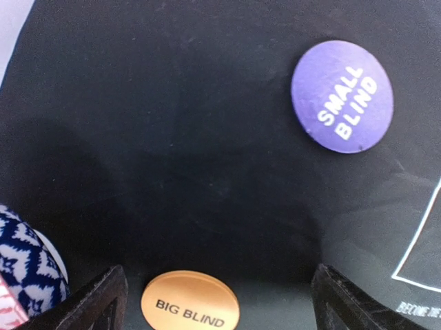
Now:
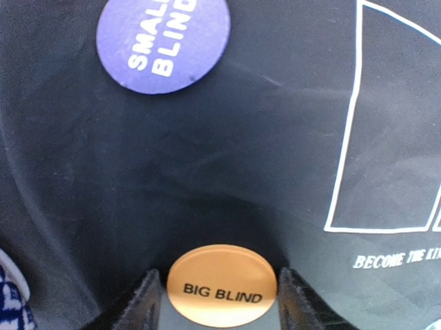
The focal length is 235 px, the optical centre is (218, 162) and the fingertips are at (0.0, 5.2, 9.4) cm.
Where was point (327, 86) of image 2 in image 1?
[427, 180]
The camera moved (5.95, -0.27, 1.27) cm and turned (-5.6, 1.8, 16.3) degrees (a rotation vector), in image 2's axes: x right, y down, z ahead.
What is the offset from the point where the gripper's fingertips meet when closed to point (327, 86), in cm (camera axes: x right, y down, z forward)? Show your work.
Match in image 1: (427, 180)
Lens distortion: too large to triangulate
Depth ≈ 7.4 cm
Right of the camera ≈ 3.9 cm
Down from the camera ≈ -2.7 cm
Offset = (right, down, depth) - fingertips = (3.9, -2.7, 7.4) - (0.0, 5.2, 9.4) = (3.9, -7.9, -2.0) cm
Between the fingers? no
